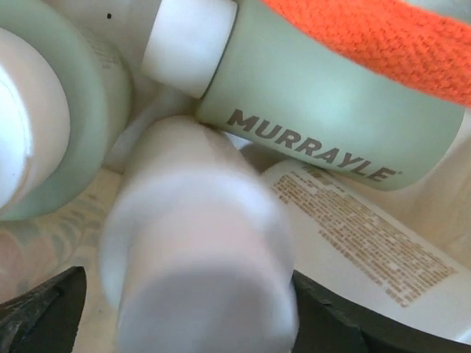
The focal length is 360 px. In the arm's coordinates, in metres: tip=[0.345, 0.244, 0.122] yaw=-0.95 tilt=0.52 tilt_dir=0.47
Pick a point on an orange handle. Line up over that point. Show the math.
Orange handle: at (425, 50)
Going straight down, the gripper lands at: (182, 270)
Gap right in the picture ≈ 0.053 m
Gap up in the picture ≈ 0.080 m
Picture right, in the arm's axes = (cos(yaw), sin(yaw)) = (cos(-0.95), sin(-0.95)) = (0.582, -0.813)
Picture up, in the arm's axes = (-sin(yaw), cos(yaw)) = (0.813, 0.582)
Move = gap right × picture right + gap up × picture up = 0.053 × (0.582, -0.813) + 0.080 × (0.813, 0.582) = (0.096, 0.003) m
Goal = tip + move = (0.345, 0.244) + (0.096, 0.003) = (0.441, 0.247) m
Length of the move = √(0.096² + 0.003²) = 0.096 m
Lined up before moving (within 0.02 m)? 0.096 ≥ 0.02, so no
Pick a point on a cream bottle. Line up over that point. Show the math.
Cream bottle: at (354, 250)
Going straight down, the gripper lands at: (182, 270)
Gap right in the picture ≈ 0.082 m
Gap up in the picture ≈ 0.001 m
Picture right, in the arm's axes = (cos(yaw), sin(yaw)) = (cos(-0.95), sin(-0.95)) = (0.582, -0.813)
Picture up, in the arm's axes = (-sin(yaw), cos(yaw)) = (0.813, 0.582)
Move = gap right × picture right + gap up × picture up = 0.082 × (0.582, -0.813) + 0.001 × (0.813, 0.582) = (0.049, -0.066) m
Goal = tip + move = (0.345, 0.244) + (0.049, -0.066) = (0.394, 0.178) m
Length of the move = √(0.049² + (-0.066)²) = 0.082 m
Lined up before moving (within 0.02 m)? 0.082 ≥ 0.02, so no
